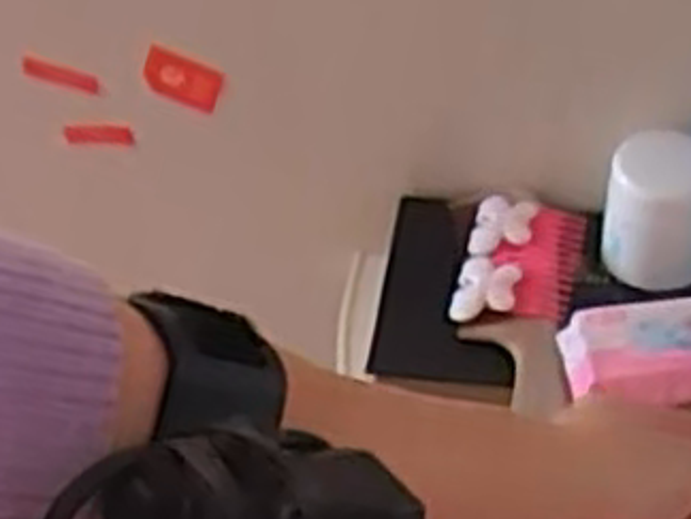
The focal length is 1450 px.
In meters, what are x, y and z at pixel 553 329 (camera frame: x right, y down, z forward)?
(0.097, 0.033, 0.662)

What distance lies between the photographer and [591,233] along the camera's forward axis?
735mm

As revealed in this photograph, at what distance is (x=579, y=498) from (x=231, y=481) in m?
0.145

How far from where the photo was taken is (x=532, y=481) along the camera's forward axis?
412 millimetres

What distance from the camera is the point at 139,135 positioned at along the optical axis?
0.769 m

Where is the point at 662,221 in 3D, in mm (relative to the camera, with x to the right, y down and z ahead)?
(151, -18, 675)

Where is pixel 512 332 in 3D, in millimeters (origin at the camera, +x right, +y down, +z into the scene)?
(78, 34, 668)

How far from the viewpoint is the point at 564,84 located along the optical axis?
756mm

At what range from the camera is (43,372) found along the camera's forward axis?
320 millimetres

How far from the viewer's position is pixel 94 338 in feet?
1.078

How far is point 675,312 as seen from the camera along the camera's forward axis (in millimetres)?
654

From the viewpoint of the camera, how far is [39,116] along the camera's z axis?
30.45 inches

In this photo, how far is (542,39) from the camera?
0.732 m
